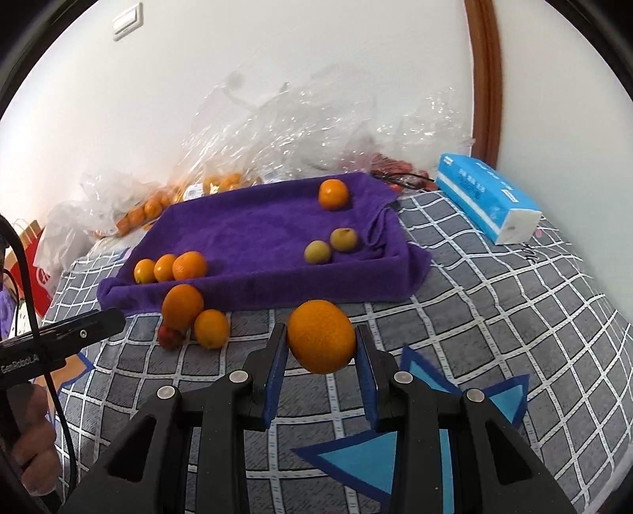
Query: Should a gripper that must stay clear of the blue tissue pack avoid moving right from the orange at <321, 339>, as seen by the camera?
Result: Yes
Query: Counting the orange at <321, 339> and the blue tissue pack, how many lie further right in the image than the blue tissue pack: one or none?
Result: None
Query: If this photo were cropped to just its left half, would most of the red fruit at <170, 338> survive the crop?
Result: Yes
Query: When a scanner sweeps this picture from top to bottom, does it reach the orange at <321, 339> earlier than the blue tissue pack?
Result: No
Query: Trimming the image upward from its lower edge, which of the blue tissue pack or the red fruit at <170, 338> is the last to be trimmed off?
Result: The blue tissue pack
